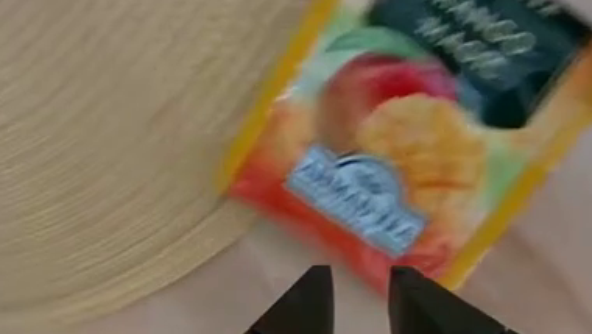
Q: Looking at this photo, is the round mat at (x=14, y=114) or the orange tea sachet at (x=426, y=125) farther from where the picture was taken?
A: round mat
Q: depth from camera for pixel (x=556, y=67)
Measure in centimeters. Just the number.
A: 10.5
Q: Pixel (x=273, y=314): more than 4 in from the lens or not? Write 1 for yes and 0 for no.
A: 0
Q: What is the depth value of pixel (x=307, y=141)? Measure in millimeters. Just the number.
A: 119
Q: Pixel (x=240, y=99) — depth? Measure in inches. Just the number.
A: 5.1
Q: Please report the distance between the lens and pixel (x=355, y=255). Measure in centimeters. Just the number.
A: 11.9
